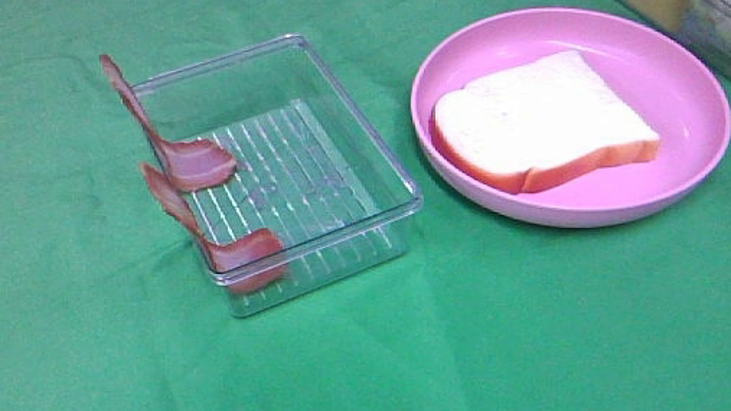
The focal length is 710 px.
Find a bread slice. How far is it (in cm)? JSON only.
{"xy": [526, 127], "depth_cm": 47.6}
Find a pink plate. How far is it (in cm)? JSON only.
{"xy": [658, 77], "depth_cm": 52.2}
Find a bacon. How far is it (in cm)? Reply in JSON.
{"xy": [261, 242], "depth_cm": 45.5}
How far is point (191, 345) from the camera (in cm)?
41.8
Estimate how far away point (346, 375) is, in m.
0.40
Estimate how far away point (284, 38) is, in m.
0.51
